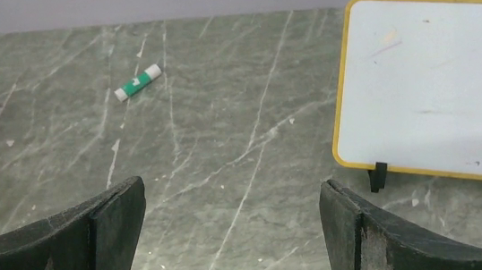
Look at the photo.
[INFO] left or right from the jaws to the whiteboard at [431, 100]: right
[INFO] TCP advance needed to reach the whiteboard at [431, 100] (cm): 22.3
